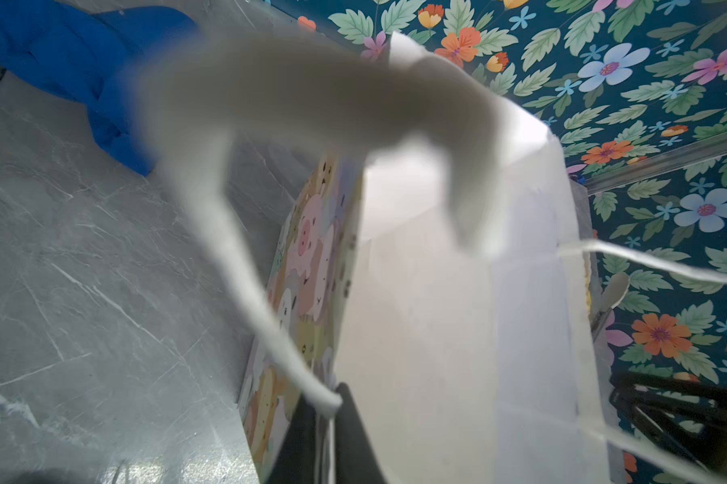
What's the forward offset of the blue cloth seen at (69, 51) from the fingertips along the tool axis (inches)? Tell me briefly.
9.6 in from the fingertips.
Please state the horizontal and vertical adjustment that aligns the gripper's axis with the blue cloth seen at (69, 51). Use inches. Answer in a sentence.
In gripper coordinates, pointing the fingers straight at the blue cloth seen at (69, 51) calls for a shift of 9.4 in to the left and 5.0 in up.
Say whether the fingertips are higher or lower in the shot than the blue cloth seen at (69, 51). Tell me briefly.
In the shot, the fingertips appear lower than the blue cloth seen at (69, 51).
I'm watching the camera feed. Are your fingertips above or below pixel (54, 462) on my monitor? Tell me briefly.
The fingertips appear above pixel (54, 462) in the picture.
